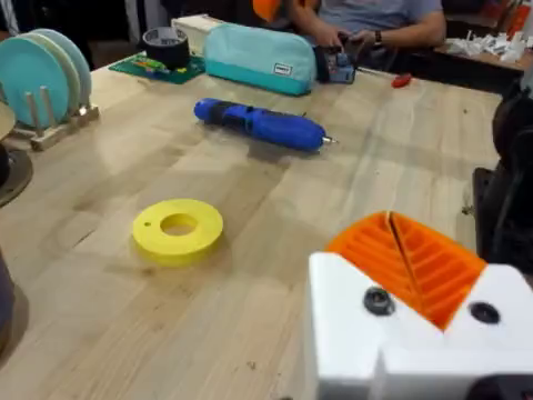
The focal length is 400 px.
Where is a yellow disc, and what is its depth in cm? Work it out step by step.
Pixel: (173, 249)
Edge pixels: (133, 232), (221, 232)
Apparent span = 221 - 133 = 88 px
Physical span ~ 8.5 cm
Distance from the camera = focal length * physical span / apparent span = 400 * 8.5 / 88 = 38.6 cm
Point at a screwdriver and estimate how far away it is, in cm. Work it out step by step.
Pixel: (287, 129)
Edge pixels: (195, 106), (336, 142)
Apparent span = sqrt((336 - 195)**2 + (142 - 106)**2) = 146 px
Physical span ~ 22.3 cm
Distance from the camera = focal length * physical span / apparent span = 400 * 22.3 / 146 = 61.1 cm
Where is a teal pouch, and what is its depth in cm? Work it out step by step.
Pixel: (260, 57)
Edge pixels: (205, 50), (315, 68)
Apparent span = sqrt((315 - 205)**2 + (68 - 50)**2) = 111 px
Physical span ~ 22.3 cm
Distance from the camera = focal length * physical span / apparent span = 400 * 22.3 / 111 = 80.4 cm
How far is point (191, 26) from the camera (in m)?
0.930
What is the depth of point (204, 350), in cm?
31.5
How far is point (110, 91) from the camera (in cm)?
70.7
